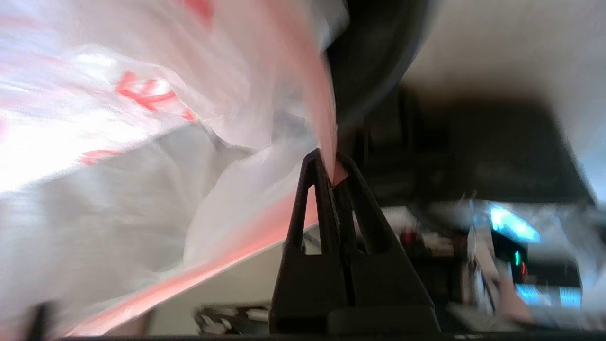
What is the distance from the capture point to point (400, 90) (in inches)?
21.22

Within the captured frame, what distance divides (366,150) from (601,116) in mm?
433

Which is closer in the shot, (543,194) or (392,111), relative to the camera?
(543,194)

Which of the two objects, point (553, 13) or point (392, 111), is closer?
point (553, 13)

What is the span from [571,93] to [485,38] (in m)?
0.206

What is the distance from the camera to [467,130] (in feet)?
1.635

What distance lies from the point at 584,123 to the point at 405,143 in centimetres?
35.9

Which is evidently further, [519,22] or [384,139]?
[384,139]

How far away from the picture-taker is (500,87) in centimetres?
50.5

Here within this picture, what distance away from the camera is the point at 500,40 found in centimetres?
42.8

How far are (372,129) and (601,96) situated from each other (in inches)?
14.84

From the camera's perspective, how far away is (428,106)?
0.569 m

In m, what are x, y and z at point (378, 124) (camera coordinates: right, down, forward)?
(0.129, -0.082, 0.523)

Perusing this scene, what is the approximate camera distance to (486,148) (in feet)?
1.474

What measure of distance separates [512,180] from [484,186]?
4.5 centimetres

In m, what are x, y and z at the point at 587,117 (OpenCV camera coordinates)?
(0.516, -0.099, 0.544)

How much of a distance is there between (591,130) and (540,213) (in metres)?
0.319

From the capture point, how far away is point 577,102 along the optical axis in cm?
51.5

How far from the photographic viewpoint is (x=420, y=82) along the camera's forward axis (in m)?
0.518

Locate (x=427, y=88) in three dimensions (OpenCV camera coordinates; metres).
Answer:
(0.217, -0.146, 0.530)

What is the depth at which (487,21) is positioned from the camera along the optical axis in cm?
40.6
